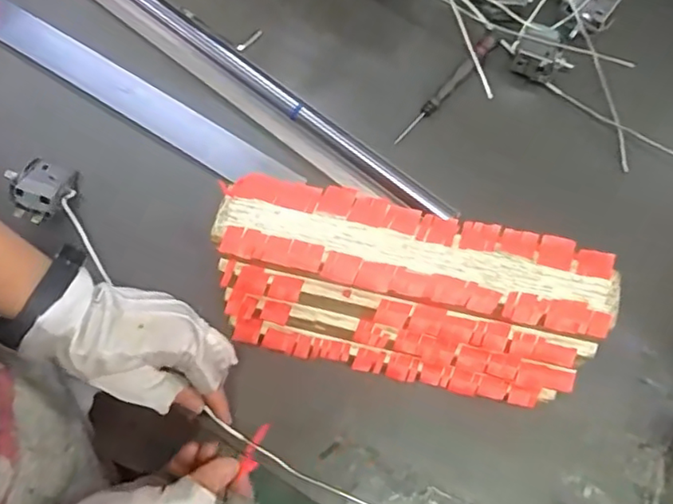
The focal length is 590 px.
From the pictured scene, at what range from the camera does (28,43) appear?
22.05 inches

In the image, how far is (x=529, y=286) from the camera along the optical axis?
34.9 centimetres

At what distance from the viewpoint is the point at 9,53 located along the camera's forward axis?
0.556 meters

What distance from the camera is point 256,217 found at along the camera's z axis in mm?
367

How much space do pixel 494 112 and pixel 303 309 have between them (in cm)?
27.0

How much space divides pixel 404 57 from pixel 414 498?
15.02 inches

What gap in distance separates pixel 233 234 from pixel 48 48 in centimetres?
33.8

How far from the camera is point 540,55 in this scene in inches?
20.36

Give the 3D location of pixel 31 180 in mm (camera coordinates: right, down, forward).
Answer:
(-244, -57, 471)

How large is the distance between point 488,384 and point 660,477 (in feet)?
0.451

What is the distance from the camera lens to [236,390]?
0.436 m

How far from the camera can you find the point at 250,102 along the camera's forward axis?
526 mm

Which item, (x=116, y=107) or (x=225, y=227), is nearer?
(x=225, y=227)

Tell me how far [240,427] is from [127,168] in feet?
0.807

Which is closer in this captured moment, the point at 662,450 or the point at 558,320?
the point at 558,320

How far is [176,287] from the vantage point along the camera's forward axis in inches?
18.27

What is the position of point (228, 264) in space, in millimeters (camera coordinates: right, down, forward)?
(-71, 8, 389)

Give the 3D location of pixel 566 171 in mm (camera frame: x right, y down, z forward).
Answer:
(203, -71, 519)

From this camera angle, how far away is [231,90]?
1.754 ft

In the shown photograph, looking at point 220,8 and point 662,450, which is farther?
point 220,8

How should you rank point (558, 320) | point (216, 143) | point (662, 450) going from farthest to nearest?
point (216, 143)
point (662, 450)
point (558, 320)

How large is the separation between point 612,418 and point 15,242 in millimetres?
437

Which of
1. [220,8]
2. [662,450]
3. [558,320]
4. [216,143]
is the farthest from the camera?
[220,8]
